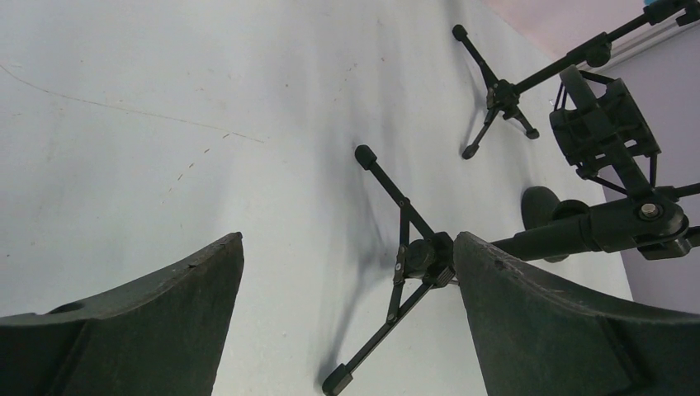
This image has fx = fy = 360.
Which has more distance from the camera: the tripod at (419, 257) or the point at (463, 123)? the point at (463, 123)
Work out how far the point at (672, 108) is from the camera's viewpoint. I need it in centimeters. 68.9 cm
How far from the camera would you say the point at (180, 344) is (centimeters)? 9.5 cm
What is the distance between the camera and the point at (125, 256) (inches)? 7.7 in
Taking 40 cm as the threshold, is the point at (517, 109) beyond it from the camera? yes
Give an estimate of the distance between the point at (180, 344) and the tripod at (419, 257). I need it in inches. 7.4 in
